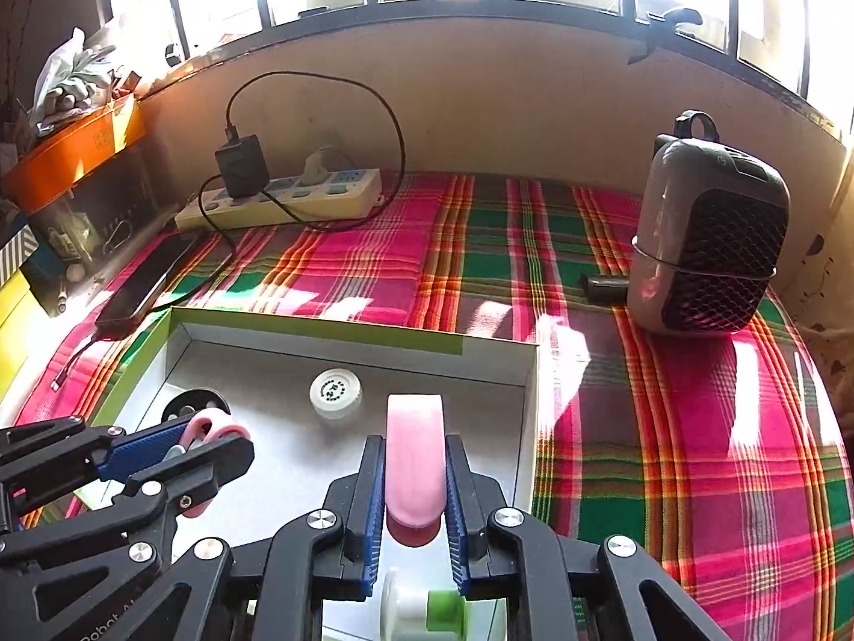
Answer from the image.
- the plaid cloth z distance from camera (m): 0.15
- gripper opening for the white cap near 336,388 (m): 0.03
- farther from viewpoint the power strip vs the white cap near 336,388: power strip
- est. distance the plaid cloth near 707,451 to the power strip near 349,193 (m): 0.36
